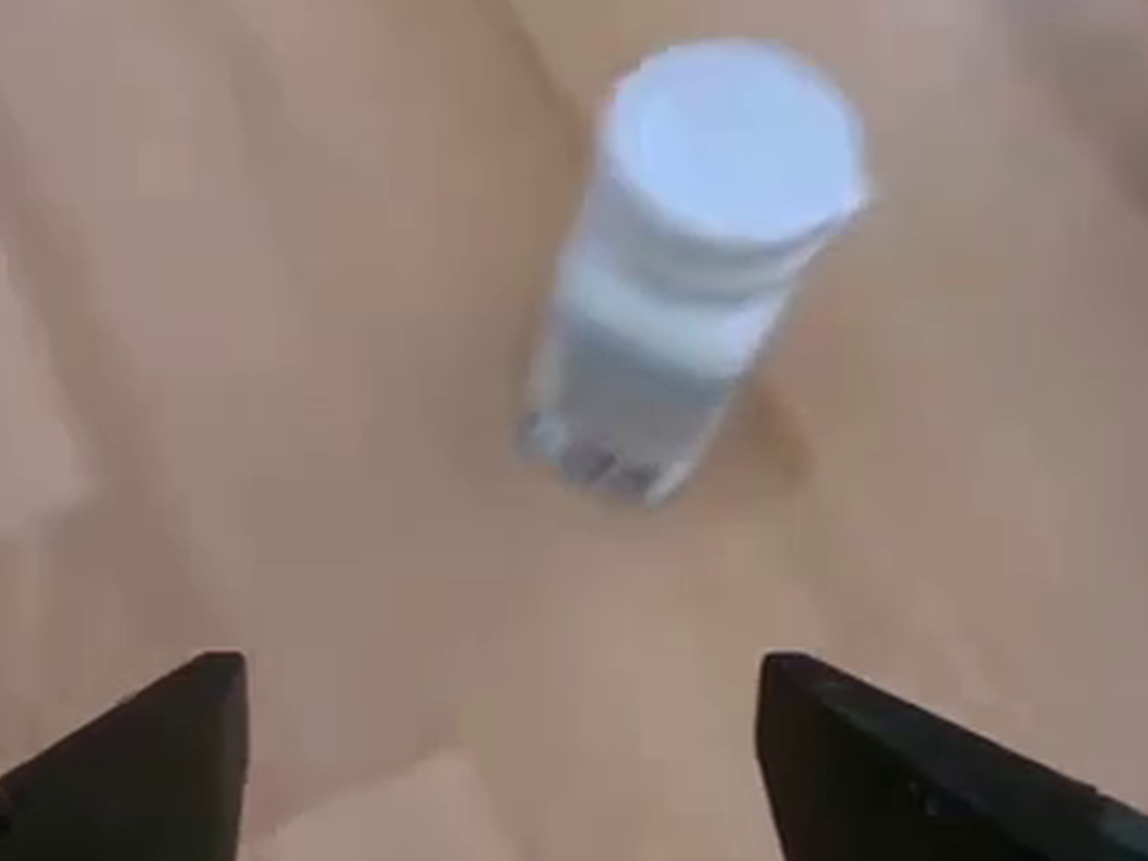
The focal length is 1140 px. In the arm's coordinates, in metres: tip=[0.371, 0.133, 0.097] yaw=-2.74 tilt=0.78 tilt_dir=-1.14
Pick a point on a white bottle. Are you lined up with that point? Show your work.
White bottle: at (733, 173)
Where the gripper would land if lowered straight down: (486, 845)
Gap right in the image ≈ 0.037 m
Gap up in the image ≈ 0.087 m
Image right, in the arm's axes = (cos(yaw), sin(yaw)) = (cos(-2.74), sin(-2.74)) = (-0.920, -0.391)
Image up, in the arm's axes = (-sin(yaw), cos(yaw)) = (0.391, -0.920)
Move = gap right * image right + gap up * image up = 0.037 * (-0.920, -0.391) + 0.087 * (0.391, -0.920) = (0.000, -0.095) m
Goal = tip + move = (0.371, 0.133) + (0.000, -0.095) = (0.371, 0.038) m
Distance to move = sqrt(0.000^2 + (-0.095)^2) = 0.095 m
Lined up (within 0.02 m)? 0.095 >= 0.02, so no
